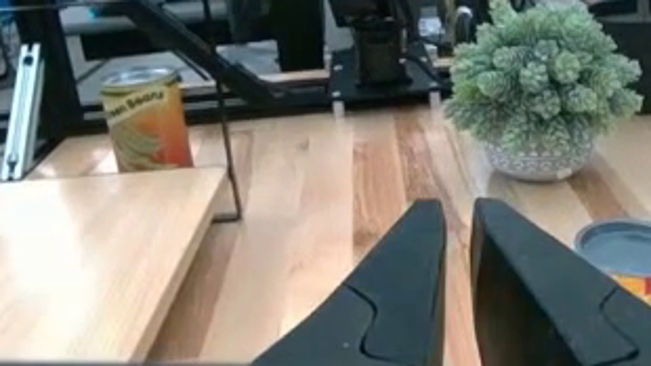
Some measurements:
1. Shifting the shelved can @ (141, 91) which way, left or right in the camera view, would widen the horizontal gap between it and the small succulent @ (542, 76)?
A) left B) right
A
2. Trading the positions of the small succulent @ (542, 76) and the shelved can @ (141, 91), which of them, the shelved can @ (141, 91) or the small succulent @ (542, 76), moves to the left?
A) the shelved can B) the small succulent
B
